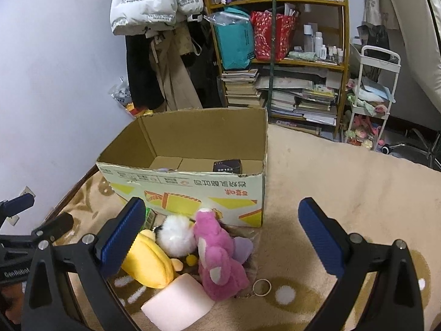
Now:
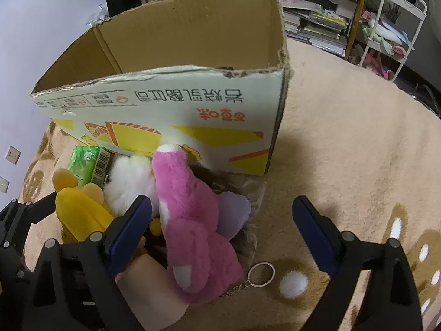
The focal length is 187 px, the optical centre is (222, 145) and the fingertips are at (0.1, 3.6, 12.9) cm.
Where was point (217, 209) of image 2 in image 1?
[233, 244]
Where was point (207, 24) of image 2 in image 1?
[222, 128]
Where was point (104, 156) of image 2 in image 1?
[151, 214]
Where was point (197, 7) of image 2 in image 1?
[216, 117]
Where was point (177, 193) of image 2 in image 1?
[211, 233]
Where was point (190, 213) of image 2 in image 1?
[219, 243]
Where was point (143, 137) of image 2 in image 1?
[188, 203]
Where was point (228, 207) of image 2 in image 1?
[239, 244]
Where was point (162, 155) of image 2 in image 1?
[202, 213]
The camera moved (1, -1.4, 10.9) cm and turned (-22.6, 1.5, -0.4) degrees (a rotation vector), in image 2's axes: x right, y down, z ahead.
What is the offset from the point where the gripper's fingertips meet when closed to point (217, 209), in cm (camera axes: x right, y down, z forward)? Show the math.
In image 1: (233, 244)
Lens distortion: too large to triangulate
Depth by eye: about 13.1 cm
Right of the camera: about -0.4 cm
Down from the camera: about 4.7 cm
Offset = (right, down, depth) - fingertips = (-0.4, 4.7, 13.1) - (0.1, 3.6, 12.9) = (-0.5, 1.1, 0.2) cm
Between the fingers? maybe
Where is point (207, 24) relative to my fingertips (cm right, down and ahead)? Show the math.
In image 1: (222, 128)
Lens distortion: too large to triangulate
Depth by eye: about 17.7 cm
Right of the camera: about -1.7 cm
Down from the camera: about -13.6 cm
Offset = (right, down, depth) - fingertips = (-1.7, -13.6, 17.7) - (0.1, 3.6, 12.9) = (-1.8, -17.2, 4.8) cm
Between the fingers? no
